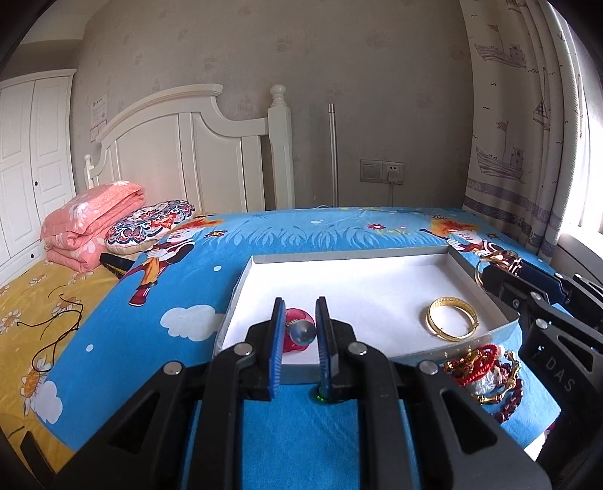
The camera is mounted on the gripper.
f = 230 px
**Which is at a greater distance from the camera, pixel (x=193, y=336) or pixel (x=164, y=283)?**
The more distant is pixel (x=164, y=283).

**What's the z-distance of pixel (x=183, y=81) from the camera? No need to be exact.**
Close to 81cm.

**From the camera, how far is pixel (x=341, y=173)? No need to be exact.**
It's 88cm away.

